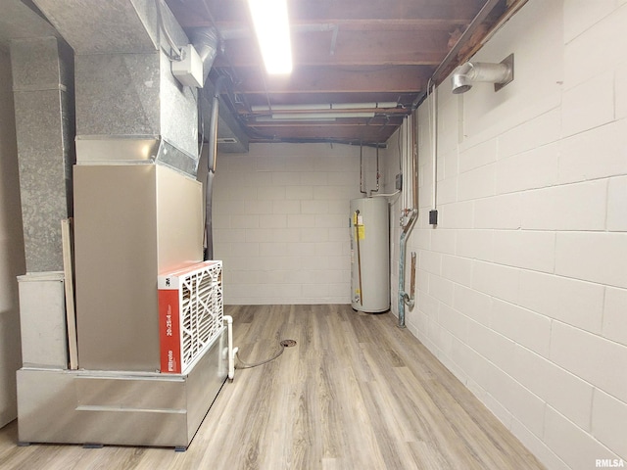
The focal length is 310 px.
Query: Grasp planning: width of the metal ductwork @ <44, 144>?
1) 0.9 ft
2) 1.4 ft
Result: 1
Query: Is the white pipe @ <435, 146> nearer the camera than the metal ductwork @ <44, 144>, or is it the reverse?
1) the white pipe
2) the metal ductwork
Result: 2
Query: Which of these is bigger in the real scene: the round duct pipe @ <482, 74> or the metal ductwork @ <44, 144>?
1) the metal ductwork
2) the round duct pipe
Result: 1
Query: Roughly how long would you say the white pipe @ <435, 146> is?
1) 3.3 ft
2) 7.3 ft
3) 16.0 ft
Result: 1
